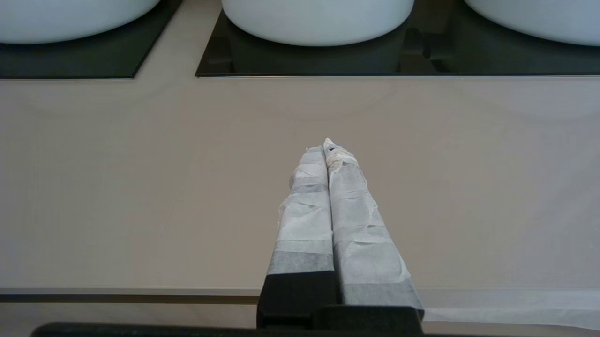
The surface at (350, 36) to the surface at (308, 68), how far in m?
0.075
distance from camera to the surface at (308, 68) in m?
0.393
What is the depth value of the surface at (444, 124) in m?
0.325
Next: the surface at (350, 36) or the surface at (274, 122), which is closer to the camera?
surface at (274, 122)
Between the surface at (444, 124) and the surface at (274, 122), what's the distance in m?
0.185
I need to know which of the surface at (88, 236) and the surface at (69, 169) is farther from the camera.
surface at (69, 169)
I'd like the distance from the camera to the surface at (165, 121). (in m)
0.343
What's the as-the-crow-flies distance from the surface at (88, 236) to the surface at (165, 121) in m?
0.144
